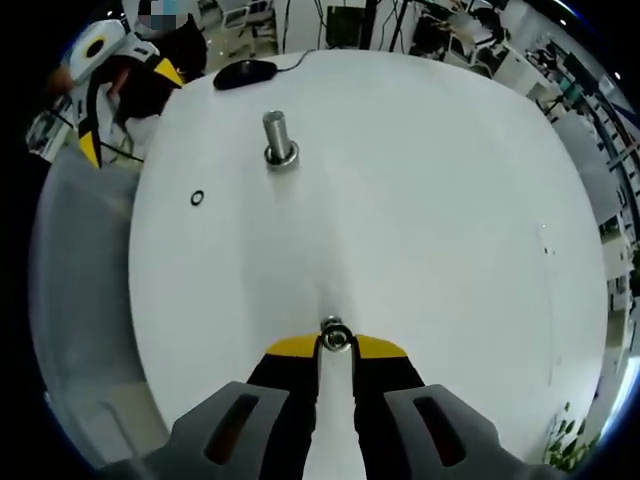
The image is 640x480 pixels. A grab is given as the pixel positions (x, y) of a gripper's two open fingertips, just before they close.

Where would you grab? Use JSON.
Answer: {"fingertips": [[257, 148], [300, 137]]}

